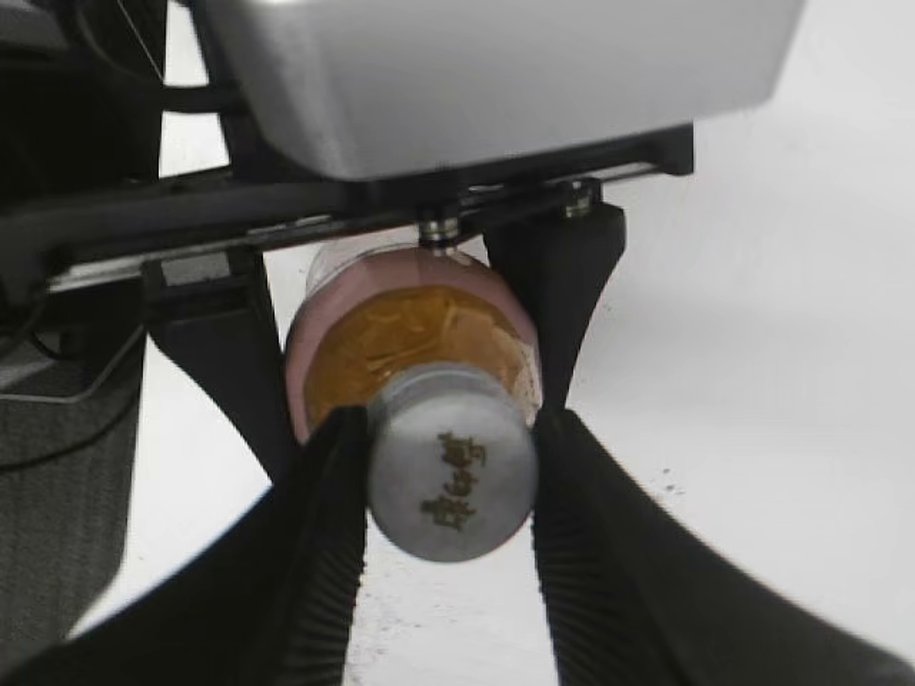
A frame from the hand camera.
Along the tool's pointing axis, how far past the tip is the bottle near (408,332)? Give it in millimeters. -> 29
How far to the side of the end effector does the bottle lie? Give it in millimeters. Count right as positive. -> -9
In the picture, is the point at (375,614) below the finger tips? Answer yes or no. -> yes
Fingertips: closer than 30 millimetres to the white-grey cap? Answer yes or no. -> yes
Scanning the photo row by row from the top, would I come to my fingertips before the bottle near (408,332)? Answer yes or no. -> no
